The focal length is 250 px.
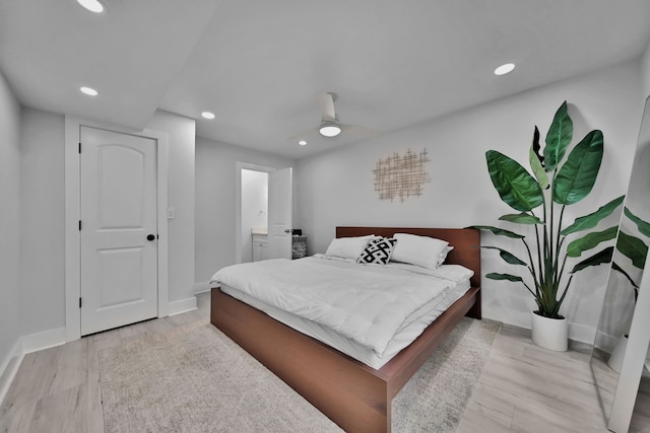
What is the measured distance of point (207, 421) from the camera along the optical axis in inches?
54.3

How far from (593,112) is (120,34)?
3.61 m

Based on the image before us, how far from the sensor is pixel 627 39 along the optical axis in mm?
1778

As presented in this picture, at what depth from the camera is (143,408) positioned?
148 cm

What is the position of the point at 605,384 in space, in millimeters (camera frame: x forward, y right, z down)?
(1548, 1768, 1061)

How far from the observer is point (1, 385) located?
1608 mm

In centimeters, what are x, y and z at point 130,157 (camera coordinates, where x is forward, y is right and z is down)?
(266, -211, -64)

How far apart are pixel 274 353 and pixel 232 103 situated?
100 inches

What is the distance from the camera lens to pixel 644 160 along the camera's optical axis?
164 cm

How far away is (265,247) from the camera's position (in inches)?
200

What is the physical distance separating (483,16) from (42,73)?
2993 mm

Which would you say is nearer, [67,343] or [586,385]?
[586,385]

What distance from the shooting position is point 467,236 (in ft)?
9.35

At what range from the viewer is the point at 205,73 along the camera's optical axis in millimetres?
2160

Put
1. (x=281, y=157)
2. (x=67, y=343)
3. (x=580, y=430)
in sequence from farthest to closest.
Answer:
(x=281, y=157), (x=67, y=343), (x=580, y=430)

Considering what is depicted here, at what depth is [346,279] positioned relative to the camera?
7.13ft

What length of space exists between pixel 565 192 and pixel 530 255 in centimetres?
72

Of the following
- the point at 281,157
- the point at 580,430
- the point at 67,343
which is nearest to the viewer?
the point at 580,430

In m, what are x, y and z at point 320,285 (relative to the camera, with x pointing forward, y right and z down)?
(1.95, -0.04, 0.55)

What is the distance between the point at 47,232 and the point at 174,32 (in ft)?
7.44

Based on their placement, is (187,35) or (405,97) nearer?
(187,35)

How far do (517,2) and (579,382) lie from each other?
2518 millimetres
